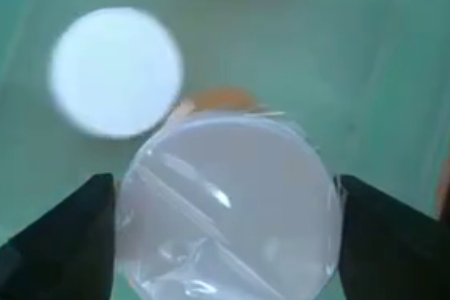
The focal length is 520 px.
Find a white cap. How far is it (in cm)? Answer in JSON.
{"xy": [114, 64], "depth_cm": 17.7}
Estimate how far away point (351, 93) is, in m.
0.25
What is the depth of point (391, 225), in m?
0.08
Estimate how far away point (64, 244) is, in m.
0.07
